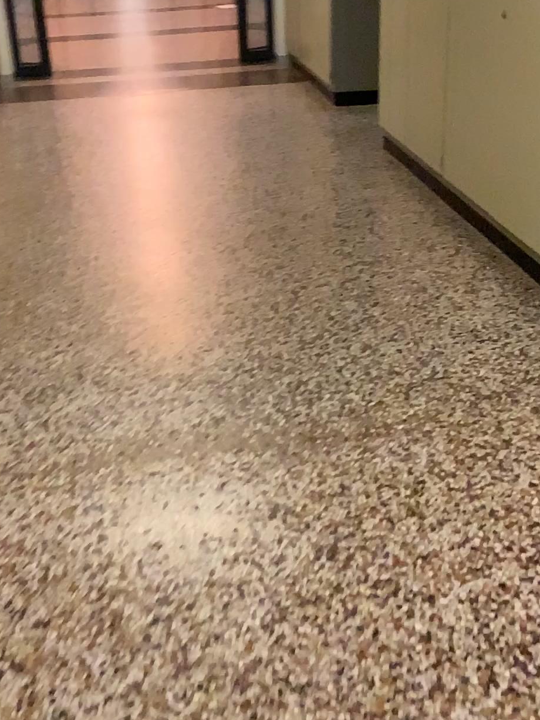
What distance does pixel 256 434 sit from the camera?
2756 millimetres

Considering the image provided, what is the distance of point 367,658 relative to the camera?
195 centimetres

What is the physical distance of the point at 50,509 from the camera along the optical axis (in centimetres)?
244

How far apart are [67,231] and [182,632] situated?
2.73m

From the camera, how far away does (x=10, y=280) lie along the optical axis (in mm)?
3858

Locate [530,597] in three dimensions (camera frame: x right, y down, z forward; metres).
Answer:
(0.56, 0.51, 2.09)

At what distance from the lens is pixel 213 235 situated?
14.0 ft

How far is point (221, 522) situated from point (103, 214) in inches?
101

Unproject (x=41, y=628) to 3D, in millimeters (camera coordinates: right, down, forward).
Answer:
(-491, 573, 2042)

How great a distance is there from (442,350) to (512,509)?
2.92ft

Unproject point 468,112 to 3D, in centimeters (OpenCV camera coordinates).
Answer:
(88, -109, 411)

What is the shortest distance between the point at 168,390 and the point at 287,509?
2.44ft

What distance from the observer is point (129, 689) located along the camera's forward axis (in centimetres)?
189

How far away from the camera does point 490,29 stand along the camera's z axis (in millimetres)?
3732

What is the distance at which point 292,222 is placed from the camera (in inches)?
172

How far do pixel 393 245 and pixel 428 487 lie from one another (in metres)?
1.80

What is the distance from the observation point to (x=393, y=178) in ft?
16.0

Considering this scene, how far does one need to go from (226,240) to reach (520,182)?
1314 millimetres
